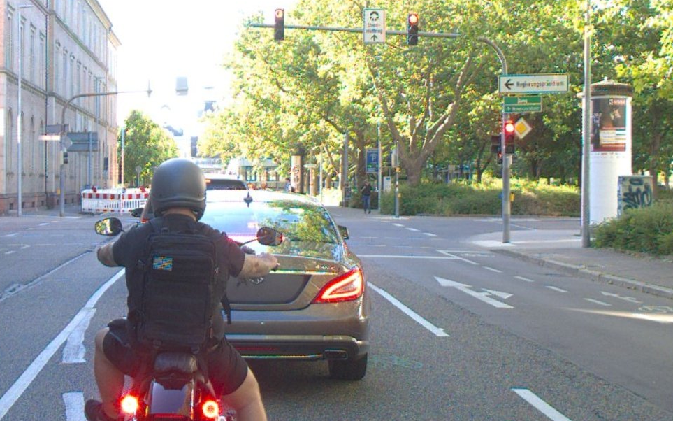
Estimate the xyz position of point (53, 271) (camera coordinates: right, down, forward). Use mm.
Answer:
(-5008, 1035, 19646)

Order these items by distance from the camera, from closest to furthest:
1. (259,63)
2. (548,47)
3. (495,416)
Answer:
(495,416) → (548,47) → (259,63)

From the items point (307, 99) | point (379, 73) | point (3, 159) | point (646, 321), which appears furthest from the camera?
point (307, 99)

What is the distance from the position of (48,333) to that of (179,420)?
7364 mm

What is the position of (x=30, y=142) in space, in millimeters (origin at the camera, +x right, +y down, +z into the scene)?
(-14889, -3145, 53822)

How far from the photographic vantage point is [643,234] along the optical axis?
24.1 metres

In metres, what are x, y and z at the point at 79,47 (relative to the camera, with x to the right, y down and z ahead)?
(-16.36, -9.89, 70.50)

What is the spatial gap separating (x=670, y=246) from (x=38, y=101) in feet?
133

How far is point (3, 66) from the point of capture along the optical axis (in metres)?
46.9

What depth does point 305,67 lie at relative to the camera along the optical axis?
228 feet

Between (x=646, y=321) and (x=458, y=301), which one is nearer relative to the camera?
(x=646, y=321)

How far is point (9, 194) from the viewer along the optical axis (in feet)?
158

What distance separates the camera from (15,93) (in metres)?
49.6

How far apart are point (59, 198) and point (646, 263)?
44351 millimetres

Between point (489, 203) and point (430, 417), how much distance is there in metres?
46.0

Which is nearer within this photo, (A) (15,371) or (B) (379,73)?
(A) (15,371)

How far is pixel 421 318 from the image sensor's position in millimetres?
13085

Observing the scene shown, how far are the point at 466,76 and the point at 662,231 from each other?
4132 centimetres

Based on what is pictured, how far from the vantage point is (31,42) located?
55204mm

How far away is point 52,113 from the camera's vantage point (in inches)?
2335

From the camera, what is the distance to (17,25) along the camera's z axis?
1973 inches

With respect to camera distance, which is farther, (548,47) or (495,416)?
(548,47)

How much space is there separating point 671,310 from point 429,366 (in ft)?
21.4
